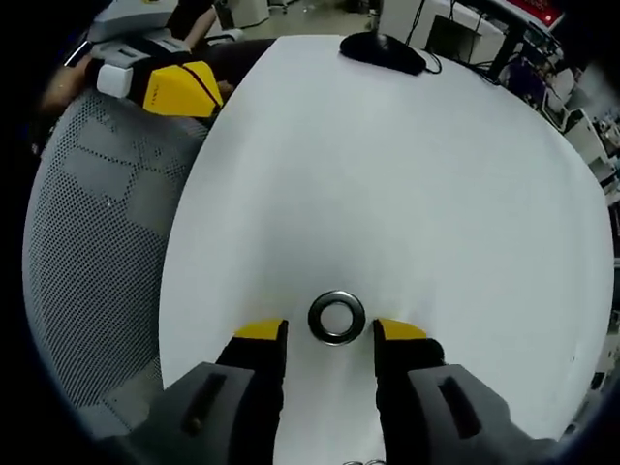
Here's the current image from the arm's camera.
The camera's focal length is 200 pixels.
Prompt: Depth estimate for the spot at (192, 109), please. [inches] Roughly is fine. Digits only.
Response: 3

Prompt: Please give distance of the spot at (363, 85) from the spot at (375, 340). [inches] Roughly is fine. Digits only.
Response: 9

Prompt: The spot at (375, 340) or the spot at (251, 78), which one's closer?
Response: spot at (375, 340)

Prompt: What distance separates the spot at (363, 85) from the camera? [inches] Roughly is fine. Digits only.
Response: 7

